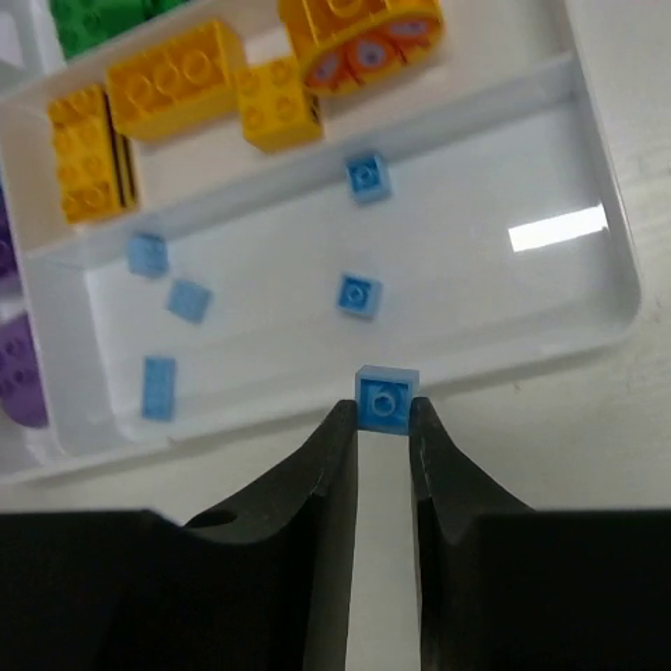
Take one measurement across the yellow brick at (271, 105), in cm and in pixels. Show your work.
True span ≈ 3.3 cm
Edges: (239, 112), (314, 97)
Span in the image = √((314 - 239)² + (112 - 97)²) = 76 px
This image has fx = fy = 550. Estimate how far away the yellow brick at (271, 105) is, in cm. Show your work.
Distance from the camera = focal length × true span / span in the image = 550 × 3.3 / 76 = 23.9 cm
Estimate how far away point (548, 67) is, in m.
0.197
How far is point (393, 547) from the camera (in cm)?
24.9
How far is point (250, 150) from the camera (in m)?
0.262
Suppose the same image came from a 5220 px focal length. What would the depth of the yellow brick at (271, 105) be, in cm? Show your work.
Distance from the camera = focal length × true span / span in the image = 5220 × 3.3 / 76 = 226.7 cm
